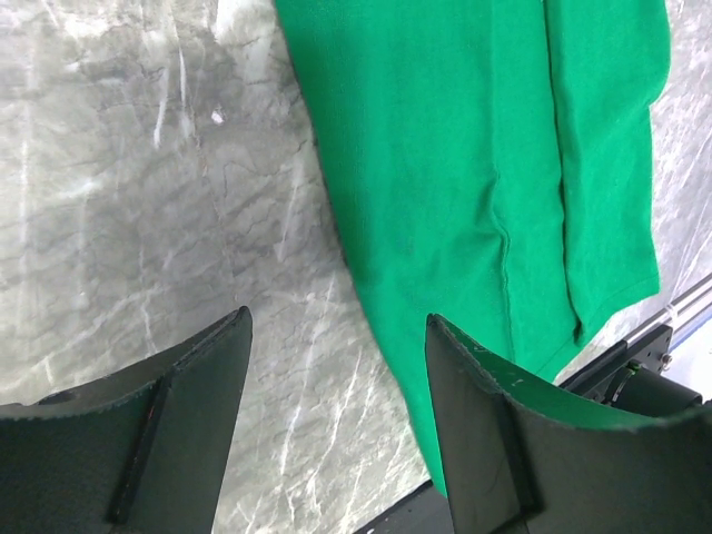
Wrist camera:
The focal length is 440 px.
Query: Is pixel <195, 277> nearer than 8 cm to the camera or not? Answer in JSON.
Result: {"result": false}
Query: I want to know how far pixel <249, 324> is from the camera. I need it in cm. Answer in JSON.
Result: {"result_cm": 14.8}
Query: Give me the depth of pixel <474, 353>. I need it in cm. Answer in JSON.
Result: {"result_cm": 10.6}
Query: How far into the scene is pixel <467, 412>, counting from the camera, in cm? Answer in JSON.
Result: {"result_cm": 9.5}
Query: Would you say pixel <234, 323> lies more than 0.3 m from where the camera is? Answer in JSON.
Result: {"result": false}
